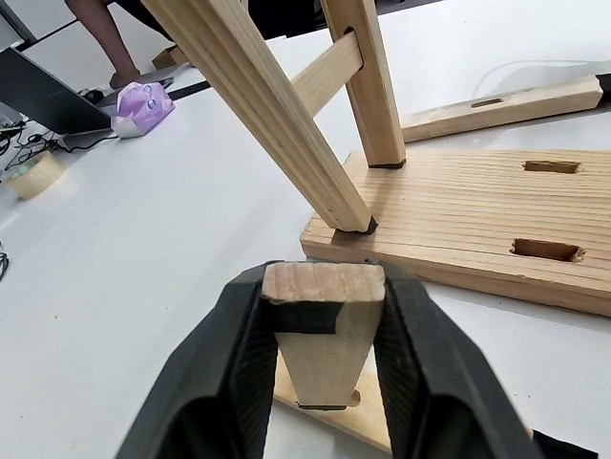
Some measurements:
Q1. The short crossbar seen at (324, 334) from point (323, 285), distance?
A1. 1.6 cm.

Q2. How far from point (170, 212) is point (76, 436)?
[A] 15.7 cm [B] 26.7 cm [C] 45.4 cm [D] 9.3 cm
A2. [B]

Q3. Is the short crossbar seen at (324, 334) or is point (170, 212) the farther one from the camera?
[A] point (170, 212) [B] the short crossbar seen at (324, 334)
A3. [A]

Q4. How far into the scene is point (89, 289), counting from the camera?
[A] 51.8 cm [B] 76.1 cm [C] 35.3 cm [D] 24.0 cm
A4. [C]

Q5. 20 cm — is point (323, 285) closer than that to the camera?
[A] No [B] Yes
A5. [B]

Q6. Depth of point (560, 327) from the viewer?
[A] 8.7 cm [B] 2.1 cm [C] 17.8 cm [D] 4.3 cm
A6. [C]

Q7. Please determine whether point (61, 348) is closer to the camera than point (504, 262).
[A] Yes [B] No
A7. [B]

